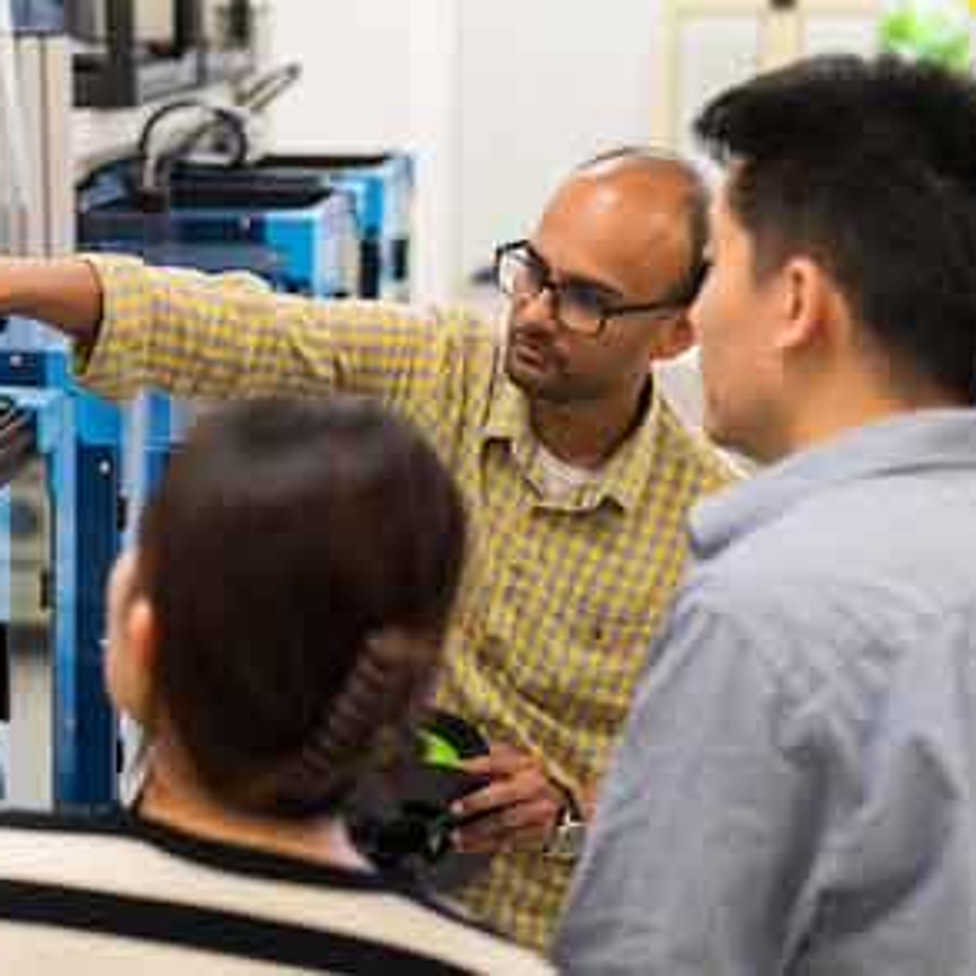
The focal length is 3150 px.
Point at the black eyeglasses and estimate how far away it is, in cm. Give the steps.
Location: (577, 294)
Endpoints: (497, 274), (687, 304)
Size in the image = √((687 - 497)² + (304 - 274)²) = 192 px
Physical size ≈ 17.0 cm
Depth = focal length · physical size / size in the image = 3150 · 17.0 / 192 = 278.9 cm
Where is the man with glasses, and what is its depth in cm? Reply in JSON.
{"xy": [484, 418], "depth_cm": 285.2}
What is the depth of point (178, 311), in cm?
279.0
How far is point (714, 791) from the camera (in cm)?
211.5
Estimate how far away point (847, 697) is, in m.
2.094
